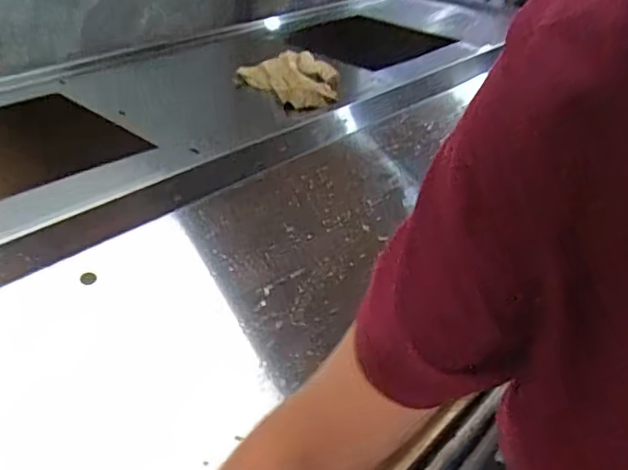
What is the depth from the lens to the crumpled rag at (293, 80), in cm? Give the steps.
Opposite edges: (235, 76), (339, 83)
True size across the view ≈ 17.3 cm
Size in the image = √((339 − 235)² + (83 − 76)²) = 104 px
Focal length ≈ 570 px
Distance = focal length × true size / size in the image = 570 × 17.3 / 104 = 94.8 cm
